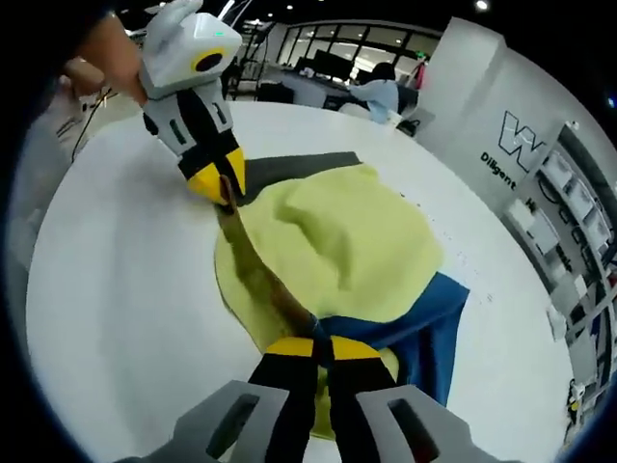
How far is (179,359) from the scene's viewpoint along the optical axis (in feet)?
0.299

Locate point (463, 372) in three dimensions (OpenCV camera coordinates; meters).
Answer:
(0.149, 0.138, 0.140)

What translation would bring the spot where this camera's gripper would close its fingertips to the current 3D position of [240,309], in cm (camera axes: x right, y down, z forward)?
(-6.6, -0.8, 0.0)

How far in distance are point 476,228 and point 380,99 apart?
176.1 cm

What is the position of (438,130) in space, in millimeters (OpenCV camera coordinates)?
(1365, -1275, 1819)

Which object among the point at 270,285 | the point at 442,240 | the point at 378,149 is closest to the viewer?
the point at 270,285

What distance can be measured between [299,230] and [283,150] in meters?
0.185

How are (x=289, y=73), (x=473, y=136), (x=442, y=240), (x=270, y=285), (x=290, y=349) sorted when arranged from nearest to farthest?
(x=290, y=349) → (x=270, y=285) → (x=442, y=240) → (x=473, y=136) → (x=289, y=73)

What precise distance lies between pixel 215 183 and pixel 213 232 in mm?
45

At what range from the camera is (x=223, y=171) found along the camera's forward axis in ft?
0.578

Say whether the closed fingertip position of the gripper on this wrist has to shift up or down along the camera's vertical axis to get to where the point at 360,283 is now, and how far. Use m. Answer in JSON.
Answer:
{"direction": "up", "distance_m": 0.024}

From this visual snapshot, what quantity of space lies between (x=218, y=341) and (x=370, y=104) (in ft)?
6.850

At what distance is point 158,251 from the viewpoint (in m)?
0.131

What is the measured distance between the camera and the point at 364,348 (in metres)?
0.088

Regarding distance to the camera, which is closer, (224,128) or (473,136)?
(224,128)

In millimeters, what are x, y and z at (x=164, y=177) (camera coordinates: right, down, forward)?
(-186, -75, 183)

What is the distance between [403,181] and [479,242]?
0.217 metres

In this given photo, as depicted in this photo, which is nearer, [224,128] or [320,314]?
[320,314]

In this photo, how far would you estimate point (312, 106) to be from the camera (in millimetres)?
1819

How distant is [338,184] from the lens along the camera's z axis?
0.777 ft

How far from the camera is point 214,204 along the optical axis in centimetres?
18.2

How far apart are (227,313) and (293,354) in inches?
2.58

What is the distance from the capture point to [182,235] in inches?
5.89

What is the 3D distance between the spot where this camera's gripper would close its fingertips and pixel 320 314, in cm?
1.3

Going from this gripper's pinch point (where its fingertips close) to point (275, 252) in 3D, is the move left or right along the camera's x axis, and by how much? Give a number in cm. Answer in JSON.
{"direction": "left", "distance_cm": 4.5}

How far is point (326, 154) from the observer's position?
0.315 meters

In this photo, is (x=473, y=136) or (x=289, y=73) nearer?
(x=473, y=136)
